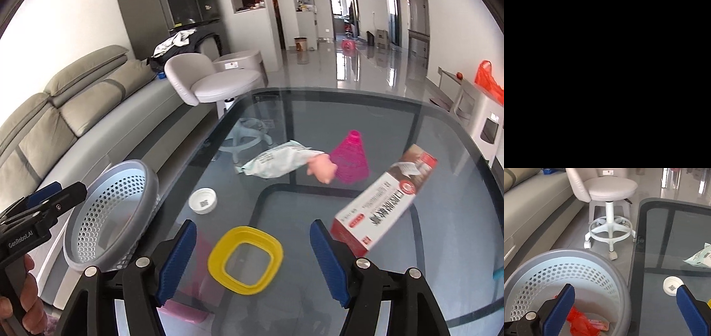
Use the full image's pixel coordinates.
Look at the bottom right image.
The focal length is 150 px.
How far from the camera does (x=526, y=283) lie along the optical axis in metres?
0.31

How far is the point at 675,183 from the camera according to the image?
7.671 ft

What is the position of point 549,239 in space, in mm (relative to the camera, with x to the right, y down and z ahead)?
(-328, -66, 791)

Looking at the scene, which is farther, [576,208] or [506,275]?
[576,208]

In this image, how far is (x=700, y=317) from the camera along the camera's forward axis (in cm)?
6.6

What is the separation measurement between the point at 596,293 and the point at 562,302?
292 millimetres

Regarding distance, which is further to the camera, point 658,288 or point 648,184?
point 648,184

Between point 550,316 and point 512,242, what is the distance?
0.52 m

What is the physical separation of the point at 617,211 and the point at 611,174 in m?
0.34

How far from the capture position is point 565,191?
803 millimetres

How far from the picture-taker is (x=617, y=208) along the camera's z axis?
1.22 metres

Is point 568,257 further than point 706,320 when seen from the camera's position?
Yes

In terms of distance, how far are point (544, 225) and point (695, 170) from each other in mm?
4441

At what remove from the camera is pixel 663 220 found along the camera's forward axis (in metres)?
0.46

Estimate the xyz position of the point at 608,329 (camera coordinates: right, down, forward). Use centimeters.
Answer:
(-0.2, 23.2, 40.4)

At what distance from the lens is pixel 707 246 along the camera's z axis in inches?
11.64

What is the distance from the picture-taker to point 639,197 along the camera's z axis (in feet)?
5.72
